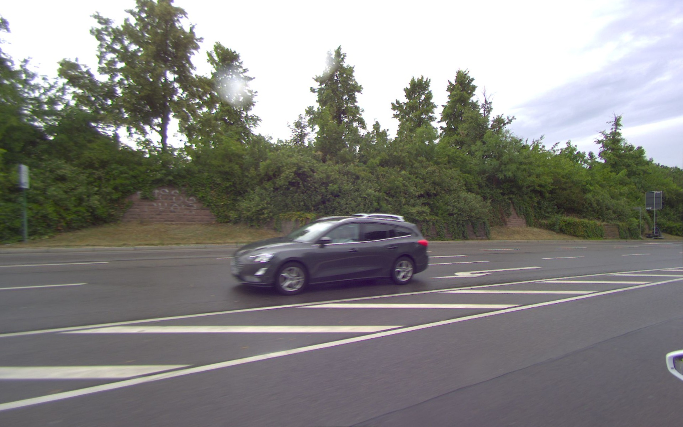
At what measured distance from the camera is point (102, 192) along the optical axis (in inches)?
657

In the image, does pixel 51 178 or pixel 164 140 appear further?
pixel 164 140

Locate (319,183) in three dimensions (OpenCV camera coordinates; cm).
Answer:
(-131, -164, 1863)

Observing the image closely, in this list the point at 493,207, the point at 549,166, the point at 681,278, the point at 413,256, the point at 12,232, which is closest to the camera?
the point at 413,256

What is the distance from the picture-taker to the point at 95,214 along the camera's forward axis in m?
16.1

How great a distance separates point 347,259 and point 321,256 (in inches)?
24.2

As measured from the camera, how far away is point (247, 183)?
764 inches

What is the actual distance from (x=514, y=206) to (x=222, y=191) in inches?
861

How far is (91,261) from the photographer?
980cm

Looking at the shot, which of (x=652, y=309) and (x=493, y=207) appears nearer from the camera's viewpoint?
(x=652, y=309)

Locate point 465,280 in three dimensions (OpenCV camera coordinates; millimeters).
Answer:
(2901, 1486, 8393)

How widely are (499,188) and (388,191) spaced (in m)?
11.4

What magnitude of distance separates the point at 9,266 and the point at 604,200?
38483 millimetres

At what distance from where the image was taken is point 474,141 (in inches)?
1012

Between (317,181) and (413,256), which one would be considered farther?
(317,181)

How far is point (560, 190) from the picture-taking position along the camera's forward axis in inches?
1167

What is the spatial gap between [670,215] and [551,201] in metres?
20.0

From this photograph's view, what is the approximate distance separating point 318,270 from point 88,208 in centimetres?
1420

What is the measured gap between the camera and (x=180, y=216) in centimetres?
1795

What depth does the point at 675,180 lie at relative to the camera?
40552 millimetres

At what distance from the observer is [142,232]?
15.3 meters

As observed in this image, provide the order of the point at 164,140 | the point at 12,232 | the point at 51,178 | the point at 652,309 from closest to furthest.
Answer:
the point at 652,309, the point at 12,232, the point at 51,178, the point at 164,140

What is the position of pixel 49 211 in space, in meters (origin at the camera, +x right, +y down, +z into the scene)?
(-12.08, -0.19, 14.37)
